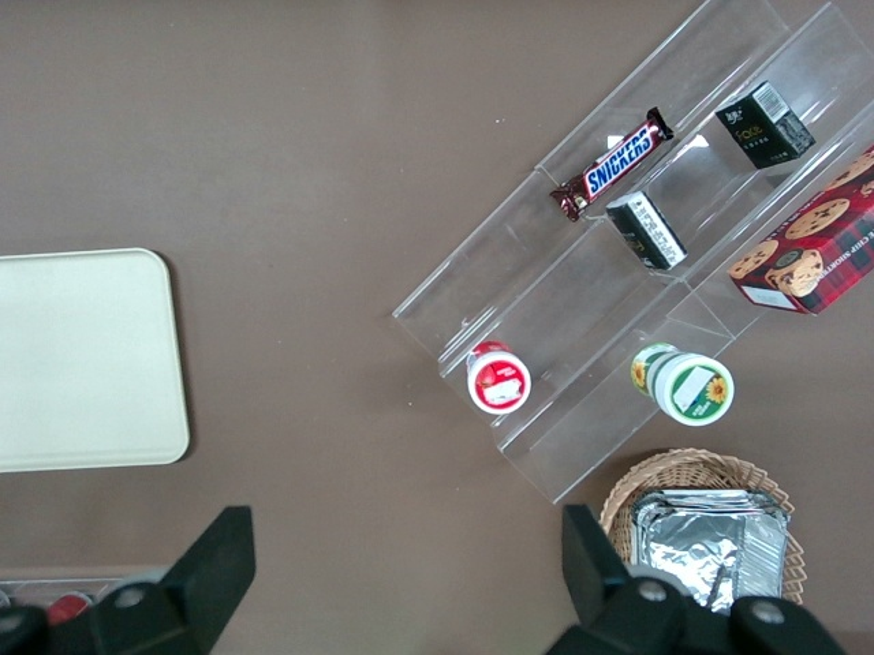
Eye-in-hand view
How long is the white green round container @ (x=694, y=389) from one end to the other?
0.080 meters
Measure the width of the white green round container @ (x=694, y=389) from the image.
0.047 meters
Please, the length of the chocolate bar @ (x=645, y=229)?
0.071 meters
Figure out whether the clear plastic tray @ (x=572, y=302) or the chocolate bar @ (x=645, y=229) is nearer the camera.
the chocolate bar
